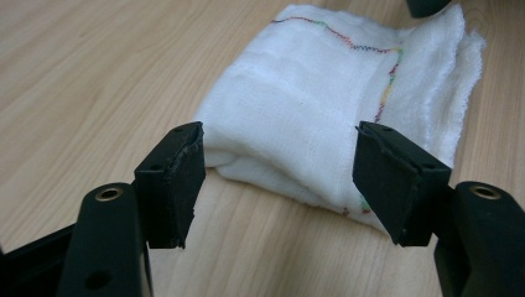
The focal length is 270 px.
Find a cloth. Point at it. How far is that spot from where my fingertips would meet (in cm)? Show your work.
Where the fingertips would meet: pixel (286, 153), depth ≈ 11.2 cm
Cloth: pixel (331, 71), depth ≈ 16.1 cm
Forward = object depth - fingertip depth = 16.1 - 11.2 = 4.9 cm
Right of the fingertips ≈ 3.1 cm
Down from the fingertips ≈ -4.8 cm
Distance = √(forward² + right² + down²) = √(4.9² + 3.1² + (-4.8)²) = 7.5 cm
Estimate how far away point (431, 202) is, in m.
0.07
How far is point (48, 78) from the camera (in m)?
0.21
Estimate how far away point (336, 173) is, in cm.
13.0
